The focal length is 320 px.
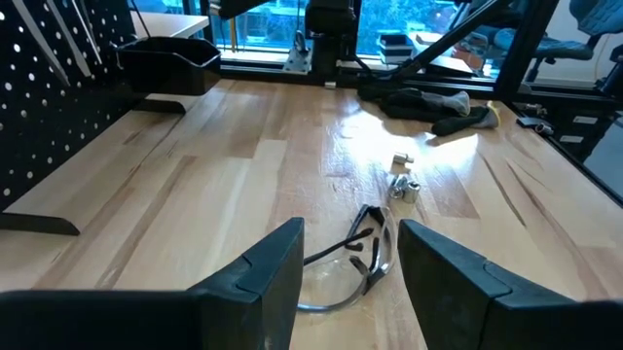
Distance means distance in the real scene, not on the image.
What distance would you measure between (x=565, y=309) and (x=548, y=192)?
0.434 m

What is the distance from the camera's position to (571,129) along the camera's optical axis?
25.49 inches

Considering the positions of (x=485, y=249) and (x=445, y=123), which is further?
(x=445, y=123)

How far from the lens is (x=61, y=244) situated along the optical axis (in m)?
0.274

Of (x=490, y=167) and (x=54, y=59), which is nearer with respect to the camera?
(x=54, y=59)

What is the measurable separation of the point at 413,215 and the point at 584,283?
0.158 meters

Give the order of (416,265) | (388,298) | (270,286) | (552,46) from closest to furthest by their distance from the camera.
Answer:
(270,286) < (416,265) < (388,298) < (552,46)

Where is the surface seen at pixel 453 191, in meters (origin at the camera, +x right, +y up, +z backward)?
(0.167, -0.016, -0.378)

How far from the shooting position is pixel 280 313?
7.5cm

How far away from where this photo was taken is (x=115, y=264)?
0.857 ft

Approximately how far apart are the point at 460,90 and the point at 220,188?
51.1 cm

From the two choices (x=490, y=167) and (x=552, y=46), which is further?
(x=552, y=46)

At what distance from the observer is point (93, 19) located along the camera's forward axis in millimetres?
365

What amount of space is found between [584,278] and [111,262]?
0.418 m

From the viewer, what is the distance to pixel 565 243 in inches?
12.57

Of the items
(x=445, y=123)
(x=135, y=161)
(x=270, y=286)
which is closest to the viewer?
(x=270, y=286)

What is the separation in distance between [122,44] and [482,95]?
0.630 m

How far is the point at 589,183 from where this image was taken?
1.352 feet

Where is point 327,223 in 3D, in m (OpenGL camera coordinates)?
(0.013, -0.046, -0.320)

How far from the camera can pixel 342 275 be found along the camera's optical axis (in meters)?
0.269

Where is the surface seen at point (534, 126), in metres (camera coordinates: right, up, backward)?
(0.376, 0.087, -0.532)

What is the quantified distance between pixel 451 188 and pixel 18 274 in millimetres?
429

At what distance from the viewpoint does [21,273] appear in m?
0.248
